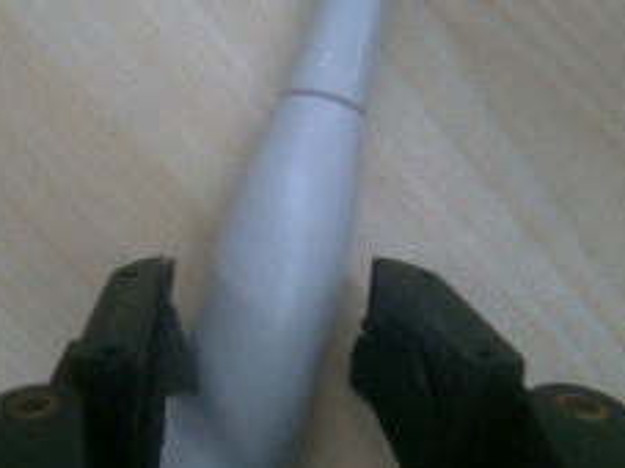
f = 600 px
(1) Could you estimate how far the point near (x=293, y=210) is from the camera? I need it in inches. Leave out the unit.
Solution: 3.7
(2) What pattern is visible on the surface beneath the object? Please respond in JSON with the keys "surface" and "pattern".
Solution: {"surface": "light tabletop", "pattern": "wood grain"}
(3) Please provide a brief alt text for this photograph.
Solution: Pale object between dark gripper fingers
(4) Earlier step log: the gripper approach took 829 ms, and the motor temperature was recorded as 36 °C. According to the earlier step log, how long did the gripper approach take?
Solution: 829 ms
(5) 10 inches — is pixel (x=499, y=97) closer than that to the camera? Answer yes or no.
Solution: Yes.
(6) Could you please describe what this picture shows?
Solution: The picture shows a smooth, pale grey, elongated object with a narrower upper section, lying on a light wood-grain surface between two dark gripper fingers.
